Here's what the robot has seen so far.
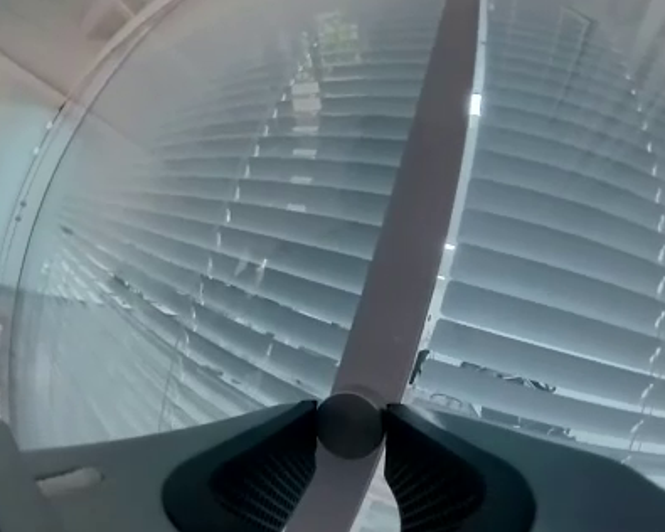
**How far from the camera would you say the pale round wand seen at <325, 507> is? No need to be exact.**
approx. 4 in

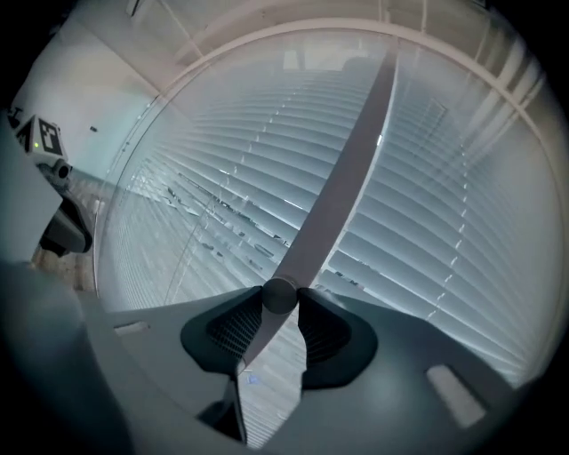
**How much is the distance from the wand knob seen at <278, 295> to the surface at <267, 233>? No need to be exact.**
approx. 3 in

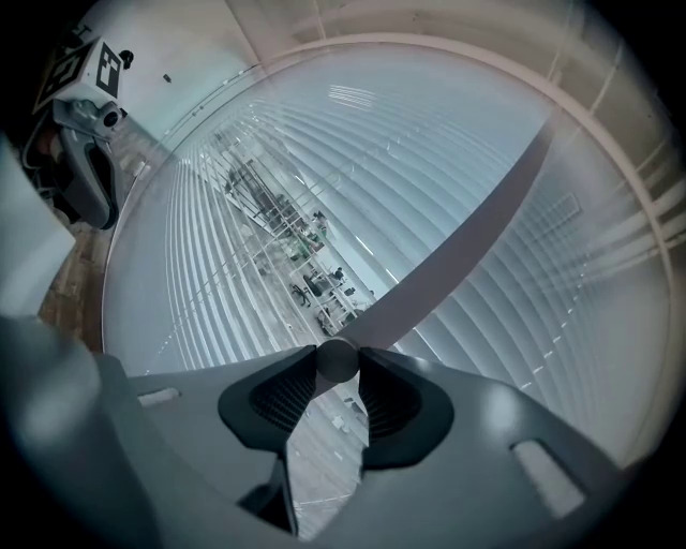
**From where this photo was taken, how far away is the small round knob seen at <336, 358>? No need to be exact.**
approx. 4 in

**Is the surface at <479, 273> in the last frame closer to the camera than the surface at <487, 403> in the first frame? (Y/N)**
N

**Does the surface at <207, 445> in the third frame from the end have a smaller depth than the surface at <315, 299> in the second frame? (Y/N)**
Y

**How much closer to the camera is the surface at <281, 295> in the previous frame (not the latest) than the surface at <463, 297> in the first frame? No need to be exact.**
1 in

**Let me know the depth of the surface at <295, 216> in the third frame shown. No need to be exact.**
approx. 8 in

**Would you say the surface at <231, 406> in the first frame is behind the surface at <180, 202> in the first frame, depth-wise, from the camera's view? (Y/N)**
N

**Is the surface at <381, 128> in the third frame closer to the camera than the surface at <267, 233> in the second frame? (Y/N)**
N

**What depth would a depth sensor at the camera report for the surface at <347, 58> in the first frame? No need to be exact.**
approx. 9 in

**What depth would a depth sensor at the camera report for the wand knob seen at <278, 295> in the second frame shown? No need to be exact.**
approx. 4 in

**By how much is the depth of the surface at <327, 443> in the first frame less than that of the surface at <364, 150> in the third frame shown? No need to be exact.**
5 in

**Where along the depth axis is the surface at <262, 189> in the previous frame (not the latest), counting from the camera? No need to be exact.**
approx. 7 in

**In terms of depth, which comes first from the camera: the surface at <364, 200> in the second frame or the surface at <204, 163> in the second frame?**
the surface at <364, 200> in the second frame

